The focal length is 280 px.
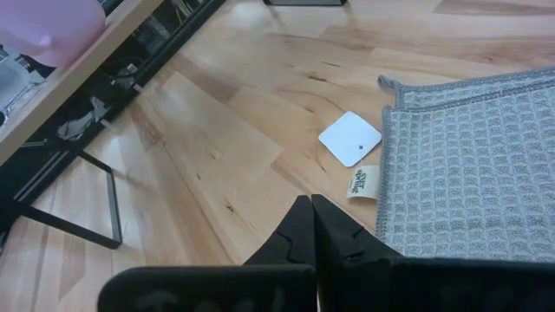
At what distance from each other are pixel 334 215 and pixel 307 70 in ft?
0.834

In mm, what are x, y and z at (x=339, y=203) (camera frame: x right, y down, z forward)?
(43, 32, 196)

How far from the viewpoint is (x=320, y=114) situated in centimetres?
25.8

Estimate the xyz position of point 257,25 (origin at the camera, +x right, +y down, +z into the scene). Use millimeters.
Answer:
(-35, -223, 472)

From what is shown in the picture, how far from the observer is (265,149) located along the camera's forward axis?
27.6cm

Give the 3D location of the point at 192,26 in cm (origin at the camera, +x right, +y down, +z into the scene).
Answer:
(-20.2, -31.2, 66.5)

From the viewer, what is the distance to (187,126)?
1.316 feet

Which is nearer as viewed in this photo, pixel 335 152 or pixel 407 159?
pixel 407 159

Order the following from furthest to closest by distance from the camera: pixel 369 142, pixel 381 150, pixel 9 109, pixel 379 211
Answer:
pixel 9 109 > pixel 369 142 > pixel 381 150 > pixel 379 211

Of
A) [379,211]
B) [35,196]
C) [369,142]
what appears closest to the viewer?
[379,211]

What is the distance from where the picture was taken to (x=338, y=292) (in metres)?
0.068

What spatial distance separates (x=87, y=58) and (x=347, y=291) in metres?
0.280

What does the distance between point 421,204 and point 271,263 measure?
128 mm

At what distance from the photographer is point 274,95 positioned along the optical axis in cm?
32.0

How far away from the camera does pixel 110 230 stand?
0.357m

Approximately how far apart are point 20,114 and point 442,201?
1.201ft

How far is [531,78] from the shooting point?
0.166 metres

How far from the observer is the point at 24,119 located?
237mm

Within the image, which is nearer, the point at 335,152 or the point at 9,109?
the point at 335,152

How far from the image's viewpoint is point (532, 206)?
0.127 metres

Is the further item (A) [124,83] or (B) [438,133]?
(A) [124,83]

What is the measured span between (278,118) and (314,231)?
220 mm

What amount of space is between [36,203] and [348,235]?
0.769 metres
